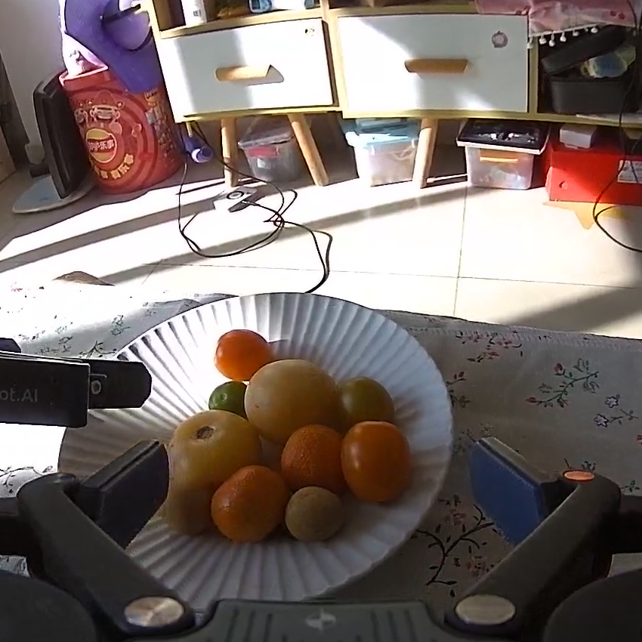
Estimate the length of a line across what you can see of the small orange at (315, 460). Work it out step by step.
Real span ≈ 2.9 cm
Endpoints: (279, 464), (340, 458)
Apparent span = √((340 − 279)² + (464 − 458)²) = 61 px
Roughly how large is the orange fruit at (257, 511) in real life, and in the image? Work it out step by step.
Real span ≈ 3.1 cm
Endpoints: (228, 478), (273, 529)
Apparent span = √((273 − 228)² + (529 − 478)²) = 68 px
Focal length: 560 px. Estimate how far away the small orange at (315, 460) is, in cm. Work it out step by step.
Distance = focal length × real span / apparent span = 560 × 2.9 / 61 = 26.6 cm
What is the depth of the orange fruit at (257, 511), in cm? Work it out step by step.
Distance = focal length × real span / apparent span = 560 × 3.1 / 68 = 25.5 cm
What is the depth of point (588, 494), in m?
0.09
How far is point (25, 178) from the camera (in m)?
1.64
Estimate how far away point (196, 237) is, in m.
1.15
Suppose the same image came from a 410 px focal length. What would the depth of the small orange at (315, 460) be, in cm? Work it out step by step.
Distance = focal length × real span / apparent span = 410 × 2.9 / 61 = 19.5 cm
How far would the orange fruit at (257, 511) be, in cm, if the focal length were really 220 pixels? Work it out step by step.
Distance = focal length × real span / apparent span = 220 × 3.1 / 68 = 10.0 cm
